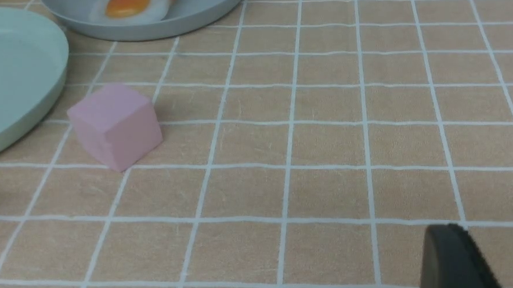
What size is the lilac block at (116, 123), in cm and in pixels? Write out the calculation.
Actual span ~ 4.7 cm
Edges: (94, 93), (141, 158)
Span in the image = sqrt((141 - 94)**2 + (158 - 93)**2) = 80 px
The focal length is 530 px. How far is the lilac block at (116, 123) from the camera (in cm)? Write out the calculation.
Distance from the camera = focal length * actual span / span in the image = 530 * 4.7 / 80 = 31.1 cm
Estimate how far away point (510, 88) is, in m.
0.357
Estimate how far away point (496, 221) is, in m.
0.278
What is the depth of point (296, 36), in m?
0.417
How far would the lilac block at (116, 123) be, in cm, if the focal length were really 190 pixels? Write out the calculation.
Distance from the camera = focal length * actual span / span in the image = 190 * 4.7 / 80 = 11.2 cm
